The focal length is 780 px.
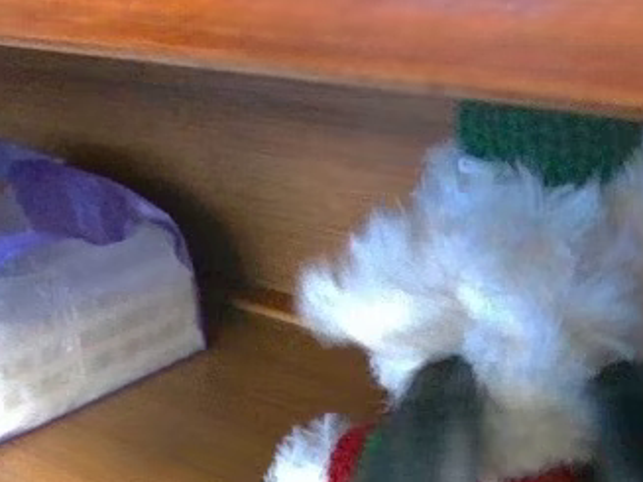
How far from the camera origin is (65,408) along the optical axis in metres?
0.320

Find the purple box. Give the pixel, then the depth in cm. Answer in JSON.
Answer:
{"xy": [22, 288], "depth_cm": 31.1}

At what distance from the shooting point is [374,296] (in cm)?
12.0

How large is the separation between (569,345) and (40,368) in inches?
9.99

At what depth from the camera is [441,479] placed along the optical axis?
0.082 meters

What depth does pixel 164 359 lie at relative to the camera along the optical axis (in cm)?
34.3

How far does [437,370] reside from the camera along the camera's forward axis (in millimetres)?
111

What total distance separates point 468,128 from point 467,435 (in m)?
0.050

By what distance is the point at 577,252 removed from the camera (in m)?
0.109

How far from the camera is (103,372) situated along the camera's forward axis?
0.329m

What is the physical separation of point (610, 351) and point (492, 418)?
2.0 cm

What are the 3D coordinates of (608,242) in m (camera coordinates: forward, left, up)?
(0.110, -0.042, 0.000)

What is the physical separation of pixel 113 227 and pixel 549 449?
0.268 metres

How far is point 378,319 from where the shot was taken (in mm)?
120

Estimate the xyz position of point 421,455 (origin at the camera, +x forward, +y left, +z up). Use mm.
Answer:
(87, -12, -25)
